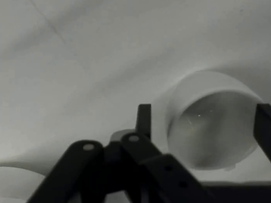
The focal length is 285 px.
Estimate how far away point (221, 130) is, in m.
0.214
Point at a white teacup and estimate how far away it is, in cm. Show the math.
Pixel: (213, 122)
Opposite edges: (207, 169), (217, 72)
Apparent size = sqrt((217 - 207)^2 + (169 - 72)^2) = 98 px
Real size: about 7.1 cm
Distance from the camera = focal length * real size / apparent size = 285 * 7.1 / 98 = 20.6 cm
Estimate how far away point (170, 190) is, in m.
0.085
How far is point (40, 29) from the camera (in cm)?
17.7
